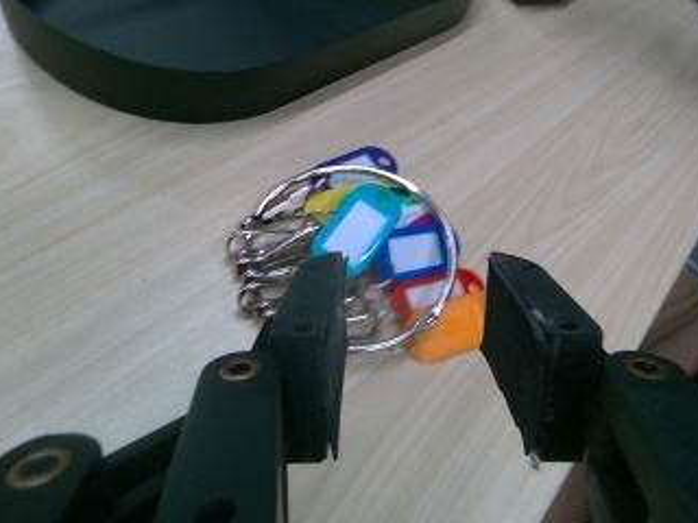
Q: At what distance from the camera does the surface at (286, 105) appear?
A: The surface at (286, 105) is at a depth of 23.4 centimeters.
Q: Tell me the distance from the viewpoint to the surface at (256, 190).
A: The surface at (256, 190) lies at roughly 20.6 centimeters from the camera.
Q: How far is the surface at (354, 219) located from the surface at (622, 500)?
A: The segment joining the surface at (354, 219) and the surface at (622, 500) has a length of 13.8 centimeters.
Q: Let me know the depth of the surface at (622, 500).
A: Measured from the camera, the surface at (622, 500) is 6.3 centimeters away.
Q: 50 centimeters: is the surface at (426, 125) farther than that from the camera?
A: no
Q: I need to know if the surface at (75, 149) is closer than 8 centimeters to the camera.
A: no
